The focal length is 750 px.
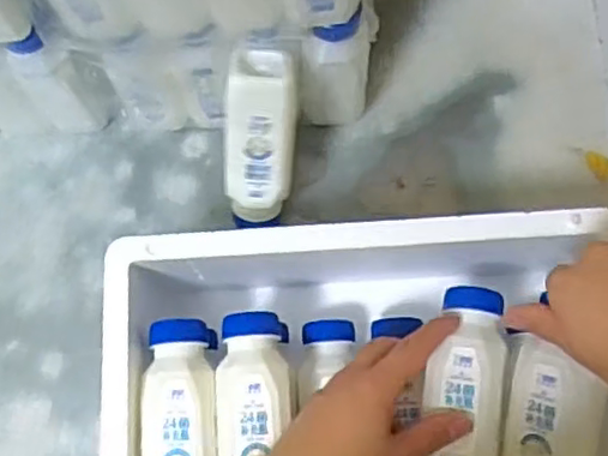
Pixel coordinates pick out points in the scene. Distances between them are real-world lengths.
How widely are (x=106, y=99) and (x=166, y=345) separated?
21.7 cm

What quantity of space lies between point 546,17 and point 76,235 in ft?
1.494

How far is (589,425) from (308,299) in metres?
0.226

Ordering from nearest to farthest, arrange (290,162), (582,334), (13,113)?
(582,334) → (290,162) → (13,113)

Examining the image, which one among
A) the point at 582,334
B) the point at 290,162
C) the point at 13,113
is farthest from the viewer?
the point at 13,113

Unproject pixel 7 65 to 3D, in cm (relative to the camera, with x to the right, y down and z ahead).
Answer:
(-22.3, -12.3, 55.8)

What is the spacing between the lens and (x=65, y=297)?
2.045ft

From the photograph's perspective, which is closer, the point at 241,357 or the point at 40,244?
the point at 241,357

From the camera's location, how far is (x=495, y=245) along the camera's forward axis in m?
0.552

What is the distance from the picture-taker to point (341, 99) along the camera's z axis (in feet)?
1.926

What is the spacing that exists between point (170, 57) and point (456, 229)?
24.0 cm

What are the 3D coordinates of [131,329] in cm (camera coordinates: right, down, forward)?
(-11.4, 6.7, 49.3)

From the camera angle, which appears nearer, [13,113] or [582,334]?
[582,334]

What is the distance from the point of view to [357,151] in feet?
2.134

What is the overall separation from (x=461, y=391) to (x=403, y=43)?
33.4cm

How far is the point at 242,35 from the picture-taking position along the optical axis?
523 mm

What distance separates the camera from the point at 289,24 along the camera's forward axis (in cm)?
49.6

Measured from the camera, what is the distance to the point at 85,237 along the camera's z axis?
0.637 meters

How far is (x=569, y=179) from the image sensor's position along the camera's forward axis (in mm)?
636

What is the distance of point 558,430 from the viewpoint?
46.0 cm

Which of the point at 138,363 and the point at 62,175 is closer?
the point at 138,363

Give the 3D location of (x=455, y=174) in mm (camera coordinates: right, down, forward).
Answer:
(129, -46, 646)

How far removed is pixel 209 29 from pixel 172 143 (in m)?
0.171
